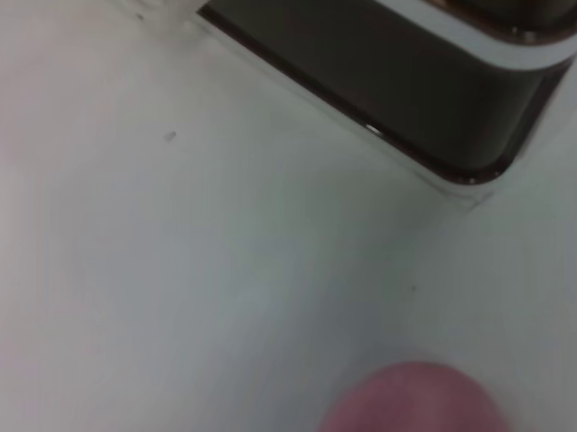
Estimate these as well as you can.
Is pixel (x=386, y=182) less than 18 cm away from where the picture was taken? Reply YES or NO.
NO
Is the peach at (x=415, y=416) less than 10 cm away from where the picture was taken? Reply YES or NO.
NO
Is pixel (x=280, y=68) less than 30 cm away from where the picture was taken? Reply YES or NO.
YES
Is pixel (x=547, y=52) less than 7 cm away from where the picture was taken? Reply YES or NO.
NO
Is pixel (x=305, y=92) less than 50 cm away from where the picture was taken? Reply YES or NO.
YES
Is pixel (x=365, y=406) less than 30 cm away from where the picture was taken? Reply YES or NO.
YES
